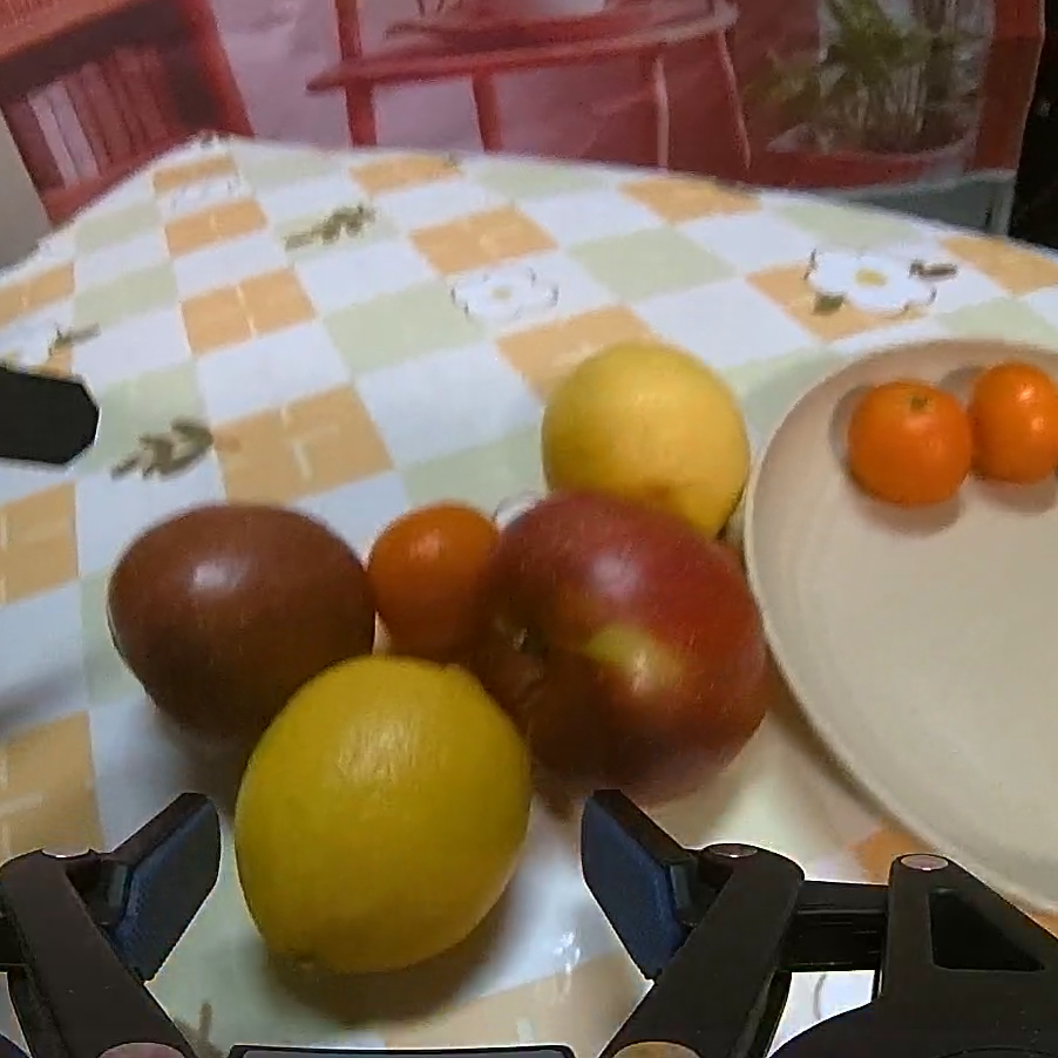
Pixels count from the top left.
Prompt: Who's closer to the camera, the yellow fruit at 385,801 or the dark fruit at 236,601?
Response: the yellow fruit

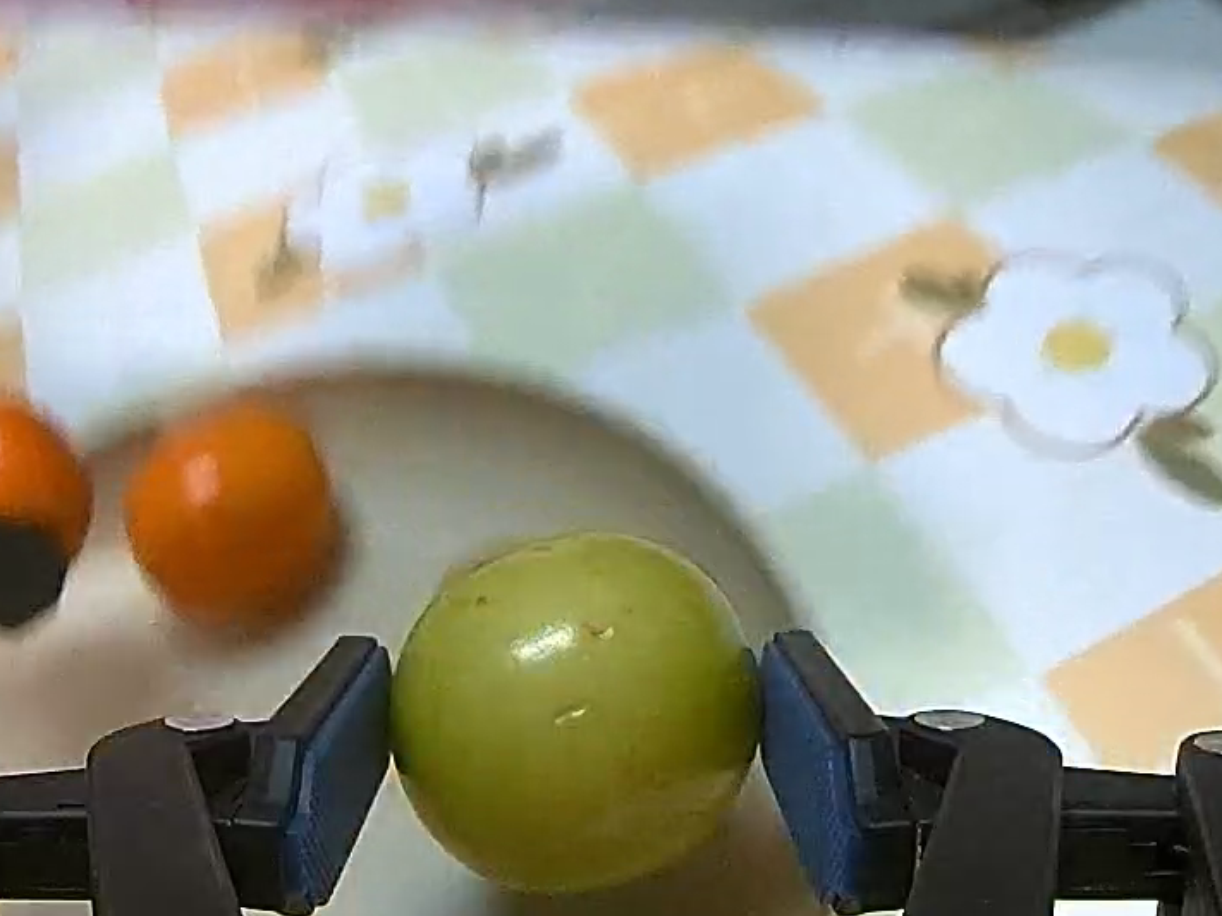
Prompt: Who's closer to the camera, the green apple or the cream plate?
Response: the green apple

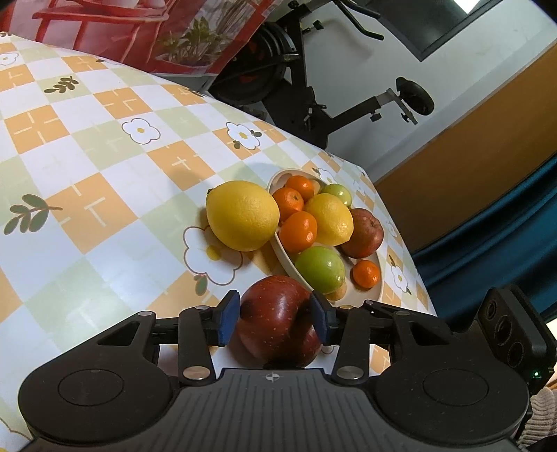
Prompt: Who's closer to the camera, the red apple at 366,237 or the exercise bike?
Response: the red apple

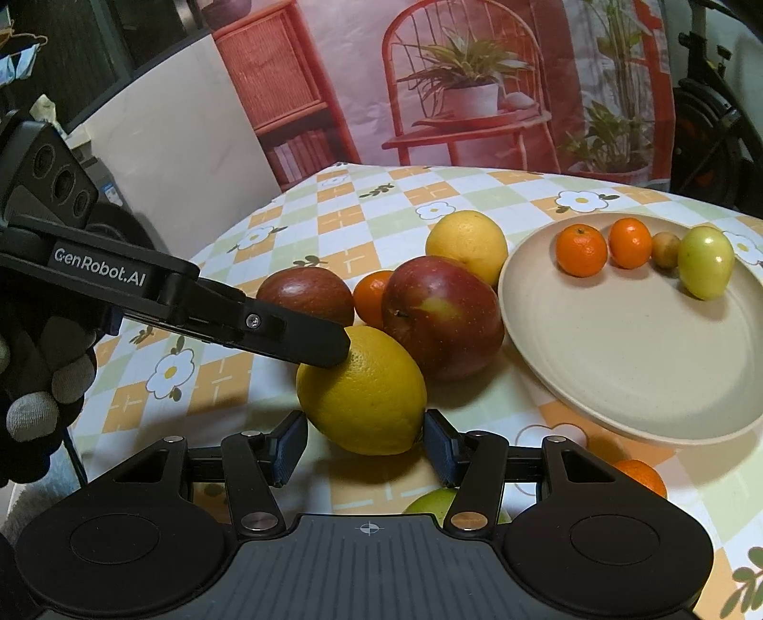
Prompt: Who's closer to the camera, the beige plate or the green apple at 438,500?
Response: the green apple

